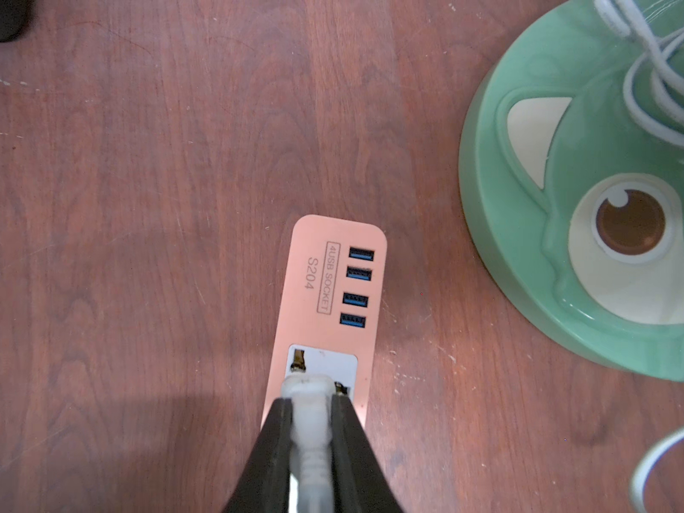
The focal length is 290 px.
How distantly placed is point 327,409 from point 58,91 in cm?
26.2

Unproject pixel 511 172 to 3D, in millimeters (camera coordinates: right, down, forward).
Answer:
(95, -45, 173)

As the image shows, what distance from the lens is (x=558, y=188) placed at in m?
0.171

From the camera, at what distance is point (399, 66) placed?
0.205 m

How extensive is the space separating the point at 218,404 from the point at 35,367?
11.2cm

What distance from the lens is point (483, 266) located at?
18.9 centimetres

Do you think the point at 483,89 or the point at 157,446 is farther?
the point at 483,89

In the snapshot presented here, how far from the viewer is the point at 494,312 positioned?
187 mm

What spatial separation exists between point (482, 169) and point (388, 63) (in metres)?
0.098

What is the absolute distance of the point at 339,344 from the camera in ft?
0.572

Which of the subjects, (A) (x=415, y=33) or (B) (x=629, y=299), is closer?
(B) (x=629, y=299)

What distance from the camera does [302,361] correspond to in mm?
171

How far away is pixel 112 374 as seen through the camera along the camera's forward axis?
159 millimetres

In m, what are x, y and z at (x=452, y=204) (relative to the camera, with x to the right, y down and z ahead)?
(0.070, -0.032, 0.193)

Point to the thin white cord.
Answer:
(662, 102)

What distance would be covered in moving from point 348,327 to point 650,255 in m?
0.161

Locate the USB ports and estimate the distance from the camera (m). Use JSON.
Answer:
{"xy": [355, 301], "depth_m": 0.179}

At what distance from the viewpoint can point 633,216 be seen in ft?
0.545

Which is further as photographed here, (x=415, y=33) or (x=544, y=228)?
(x=415, y=33)
